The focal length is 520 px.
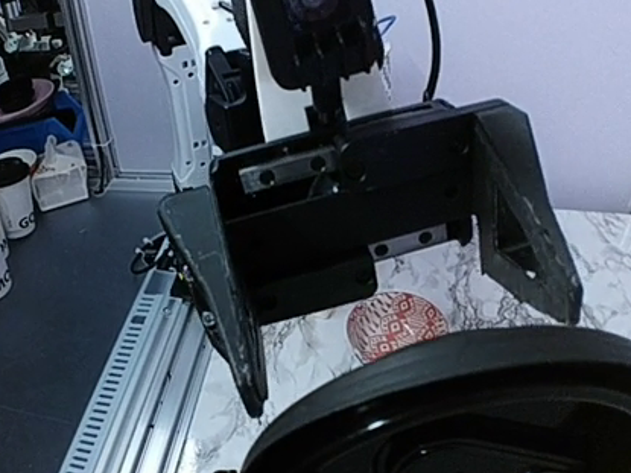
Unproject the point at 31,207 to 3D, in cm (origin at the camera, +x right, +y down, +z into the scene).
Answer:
(-47.2, -4.8, 78.4)

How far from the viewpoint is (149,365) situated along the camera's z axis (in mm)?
603

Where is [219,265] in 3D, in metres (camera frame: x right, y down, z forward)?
(-0.028, 0.009, 0.152)

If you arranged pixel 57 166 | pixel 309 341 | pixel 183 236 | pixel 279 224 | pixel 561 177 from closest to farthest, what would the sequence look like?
pixel 183 236, pixel 279 224, pixel 309 341, pixel 57 166, pixel 561 177

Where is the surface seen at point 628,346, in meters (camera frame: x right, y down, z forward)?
(0.047, 0.016, 0.068)

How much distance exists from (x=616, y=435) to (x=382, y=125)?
0.446 ft

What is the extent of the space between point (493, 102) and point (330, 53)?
6.6 centimetres

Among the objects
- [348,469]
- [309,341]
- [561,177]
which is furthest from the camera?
[561,177]

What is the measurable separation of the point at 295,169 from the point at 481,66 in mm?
700

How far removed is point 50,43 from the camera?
3.840 ft

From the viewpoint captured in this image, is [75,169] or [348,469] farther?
[75,169]

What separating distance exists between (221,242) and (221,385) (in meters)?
0.468

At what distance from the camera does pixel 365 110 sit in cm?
19.6

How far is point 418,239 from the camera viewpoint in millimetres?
215

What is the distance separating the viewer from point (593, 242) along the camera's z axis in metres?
0.797

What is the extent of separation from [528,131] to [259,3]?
10.1 cm

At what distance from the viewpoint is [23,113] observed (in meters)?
0.884

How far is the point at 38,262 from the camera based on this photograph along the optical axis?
74.4 centimetres

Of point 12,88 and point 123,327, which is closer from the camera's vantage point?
point 123,327

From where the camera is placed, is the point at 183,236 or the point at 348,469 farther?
the point at 183,236

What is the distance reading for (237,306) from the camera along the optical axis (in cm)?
14.5

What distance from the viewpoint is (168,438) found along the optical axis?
52.5cm

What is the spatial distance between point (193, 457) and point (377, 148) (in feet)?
1.452
